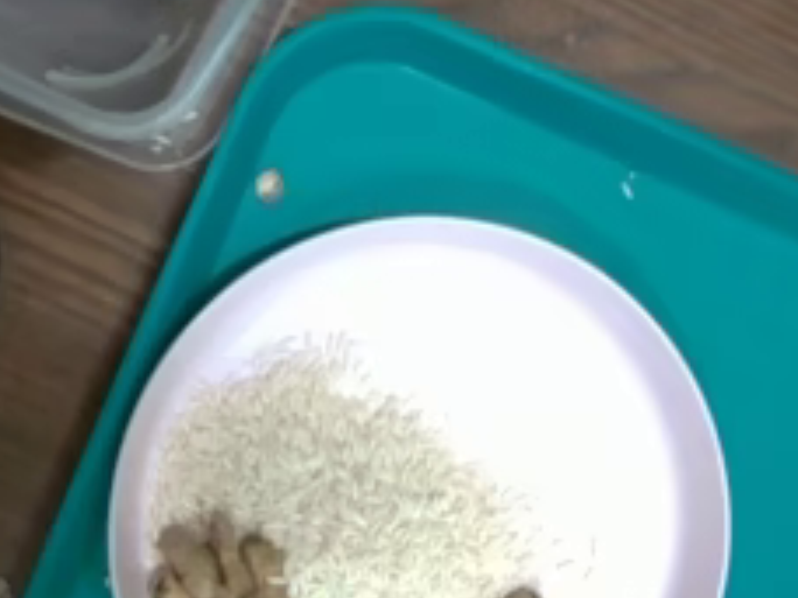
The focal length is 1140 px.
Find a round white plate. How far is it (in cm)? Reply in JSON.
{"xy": [484, 323], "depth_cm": 35.3}
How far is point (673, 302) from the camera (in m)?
0.36
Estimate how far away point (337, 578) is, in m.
0.34
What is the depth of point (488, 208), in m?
0.36
